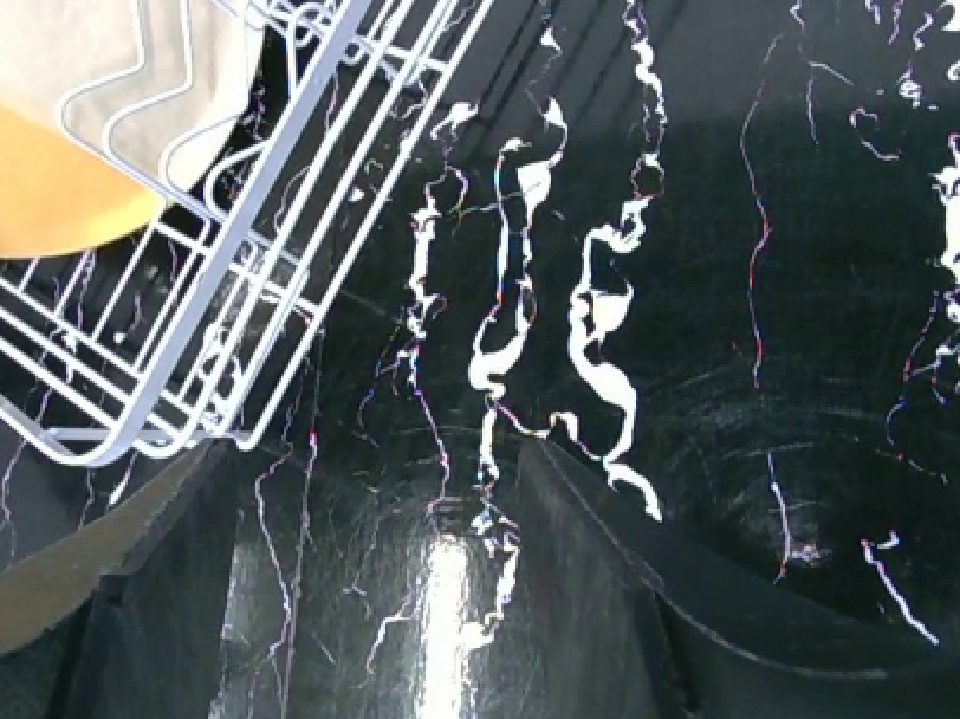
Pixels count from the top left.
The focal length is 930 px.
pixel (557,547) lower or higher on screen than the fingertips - Lower
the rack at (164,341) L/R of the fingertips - Left
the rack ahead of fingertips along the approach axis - 10cm
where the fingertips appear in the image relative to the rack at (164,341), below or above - Below
